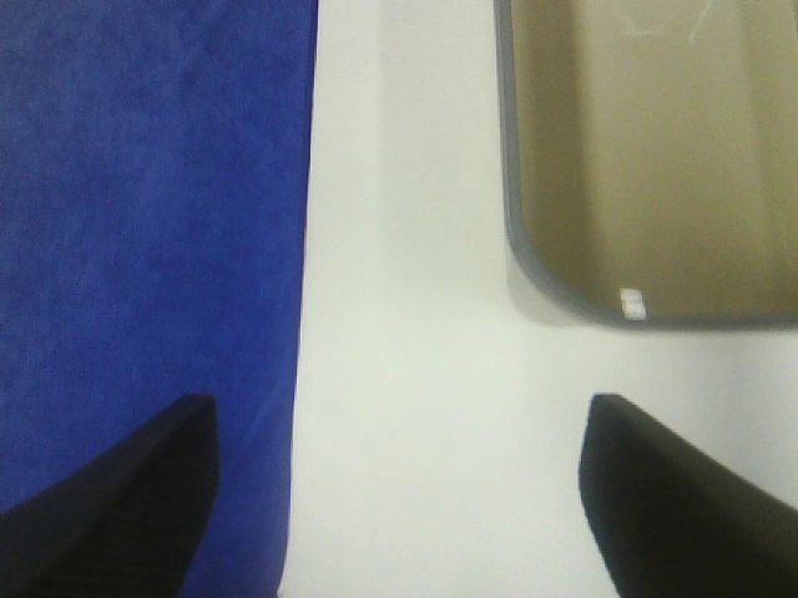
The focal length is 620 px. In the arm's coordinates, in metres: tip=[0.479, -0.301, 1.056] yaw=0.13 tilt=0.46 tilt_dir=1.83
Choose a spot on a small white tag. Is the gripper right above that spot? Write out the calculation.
Small white tag: pixel (632, 304)
Going straight down, the gripper lands at: (417, 363)
Offset right in the image ~ 0.149 m
Offset up in the image ~ 0.042 m
Image right, in the arm's axes = (cos(yaw), sin(yaw)) = (cos(0.13), sin(0.13)) = (0.992, 0.130)
Image up, in the arm's axes = (-sin(yaw), cos(yaw)) = (-0.130, 0.992)
Move = offset right * image right + offset up * image up = 0.149 * (0.992, 0.130) + 0.042 * (-0.130, 0.992) = (0.142, 0.061) m
New position = tip + move = (0.479, -0.301) + (0.142, 0.061) = (0.621, -0.240) m
Distance to move = sqrt(0.142**2 + 0.061**2) = 0.155 m
Lined up (within 0.02 m)? 0.155 >= 0.02, so no
